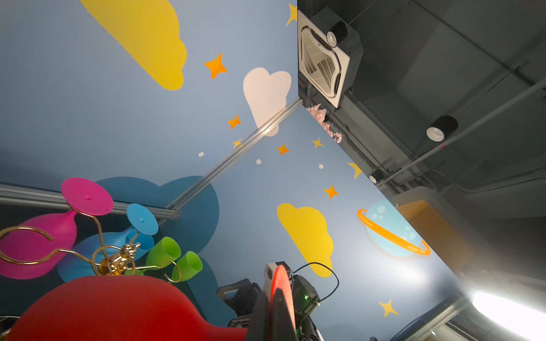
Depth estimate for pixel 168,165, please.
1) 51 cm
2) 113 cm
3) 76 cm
3) 76 cm
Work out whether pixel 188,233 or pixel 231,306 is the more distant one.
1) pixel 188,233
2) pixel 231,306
1) pixel 188,233
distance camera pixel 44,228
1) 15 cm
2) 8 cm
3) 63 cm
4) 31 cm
4) 31 cm
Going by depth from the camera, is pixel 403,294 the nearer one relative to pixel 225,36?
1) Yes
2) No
2) No
